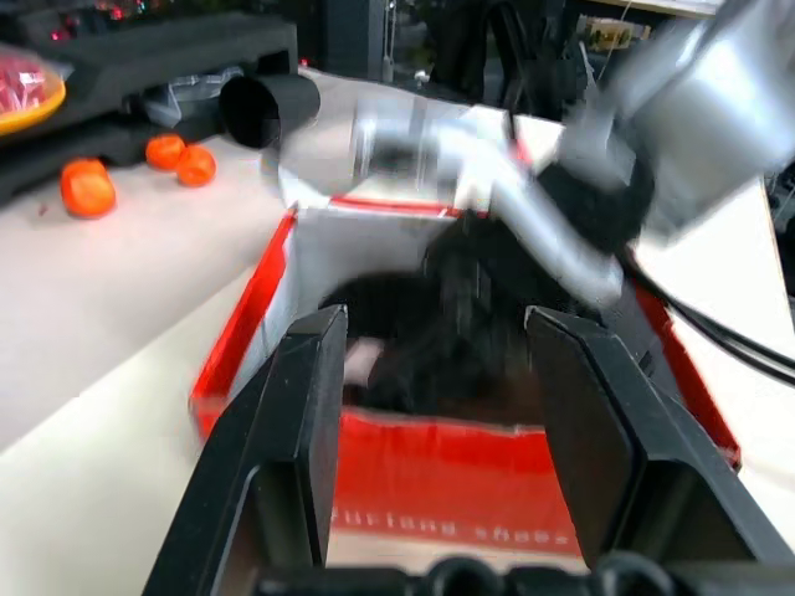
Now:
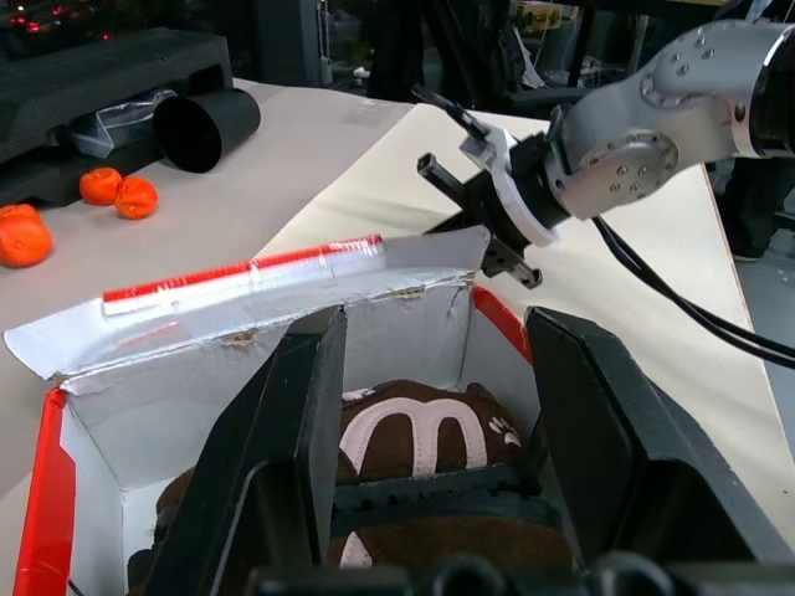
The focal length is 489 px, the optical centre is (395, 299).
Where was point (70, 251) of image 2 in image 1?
[130, 209]
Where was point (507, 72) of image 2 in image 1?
[568, 85]
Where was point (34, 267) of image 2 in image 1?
[97, 220]
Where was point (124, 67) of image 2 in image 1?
[199, 44]
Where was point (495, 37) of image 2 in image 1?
[559, 50]
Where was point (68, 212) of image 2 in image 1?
[133, 174]
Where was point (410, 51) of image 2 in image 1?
[472, 57]
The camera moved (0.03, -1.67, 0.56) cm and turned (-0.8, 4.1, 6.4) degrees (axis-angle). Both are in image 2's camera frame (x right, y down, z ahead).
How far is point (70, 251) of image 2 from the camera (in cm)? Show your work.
In image 1: (130, 209)
Lens distortion: small
With the camera's turn undone = (130, 209) rotated by (0.8, -4.1, -6.4) degrees = (73, 231)
Shift in y = 231 - 251 = -20 px
Pixels from centre = 231 - 299 = -68 px
Depth = (focal length · move down - pixels from centre · move ahead) / shift = (489 · (-1.67) - (-68) · 0.56) / (-20) = (-816.63 - (-38.08)) / (-20) = -778.55 / (-20) = 38.9 cm
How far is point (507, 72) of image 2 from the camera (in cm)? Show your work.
In image 1: (568, 85)
Lens distortion: small
With the camera's turn undone = (568, 85) rotated by (0.8, -4.1, -6.4) degrees = (506, 66)
Shift in y = 66 - 72 = -6 px, too small to triangulate
Estimated depth ≈ 101.0 cm
